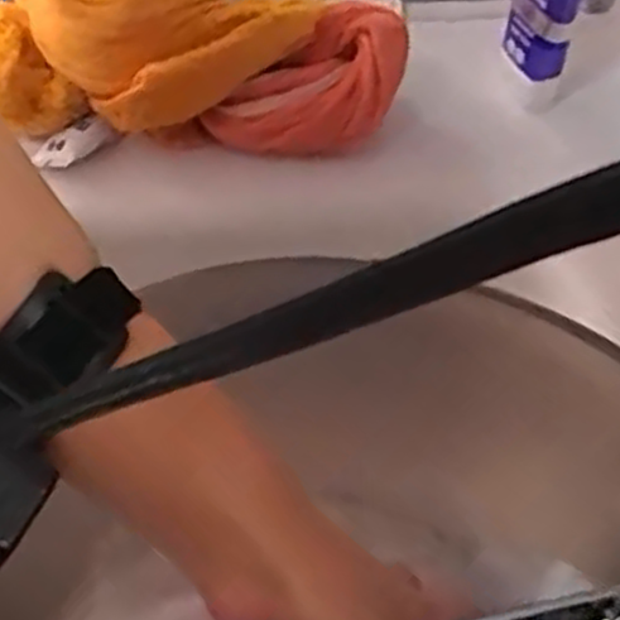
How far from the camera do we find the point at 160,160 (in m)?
0.599

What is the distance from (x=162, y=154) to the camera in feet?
1.972

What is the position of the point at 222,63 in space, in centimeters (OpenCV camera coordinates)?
(-5.1, -14.2, 54.1)

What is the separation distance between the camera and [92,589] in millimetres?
459

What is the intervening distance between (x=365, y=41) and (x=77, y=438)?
0.347 metres

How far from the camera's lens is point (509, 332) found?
40.4 cm

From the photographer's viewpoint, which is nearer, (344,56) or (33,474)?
(33,474)

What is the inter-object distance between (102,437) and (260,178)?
31.0cm

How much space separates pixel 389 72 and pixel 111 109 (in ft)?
0.557

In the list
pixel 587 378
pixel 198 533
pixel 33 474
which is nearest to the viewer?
pixel 33 474

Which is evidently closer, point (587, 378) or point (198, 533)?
point (198, 533)

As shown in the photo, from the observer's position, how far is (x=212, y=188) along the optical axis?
0.604 metres

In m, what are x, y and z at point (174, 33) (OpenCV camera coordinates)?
(-0.075, -0.152, 0.511)

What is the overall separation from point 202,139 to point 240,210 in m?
0.052

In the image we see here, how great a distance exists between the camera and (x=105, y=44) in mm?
512

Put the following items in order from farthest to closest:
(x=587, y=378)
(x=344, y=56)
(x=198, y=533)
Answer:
(x=344, y=56)
(x=587, y=378)
(x=198, y=533)

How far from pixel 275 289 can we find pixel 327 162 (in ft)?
0.612

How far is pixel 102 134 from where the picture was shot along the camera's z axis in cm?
58.1

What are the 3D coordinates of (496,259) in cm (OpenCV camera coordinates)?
(1.7, -0.5, 8.9)

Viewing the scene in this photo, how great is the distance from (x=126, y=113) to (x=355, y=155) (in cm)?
15.0

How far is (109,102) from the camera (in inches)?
21.64

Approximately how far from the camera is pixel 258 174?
61.0 cm
